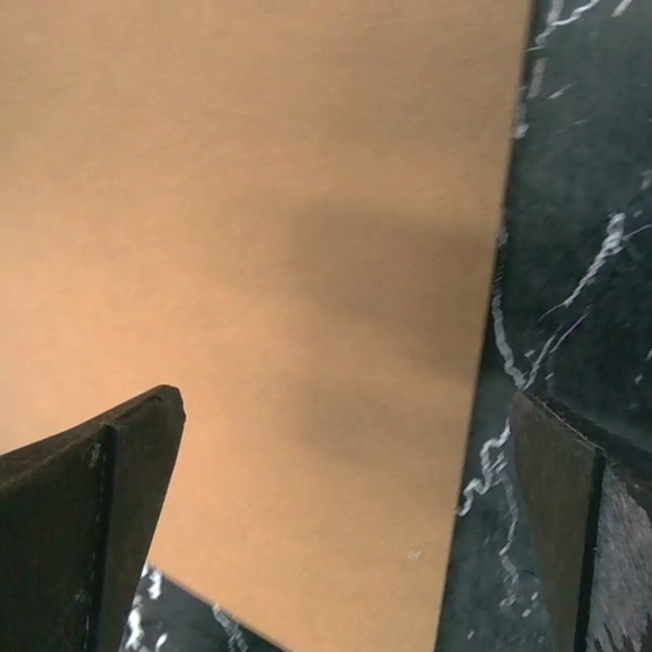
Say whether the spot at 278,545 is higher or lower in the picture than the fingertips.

Lower.

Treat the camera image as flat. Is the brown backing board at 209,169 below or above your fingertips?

Above.

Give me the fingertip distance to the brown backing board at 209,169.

10.3 centimetres.

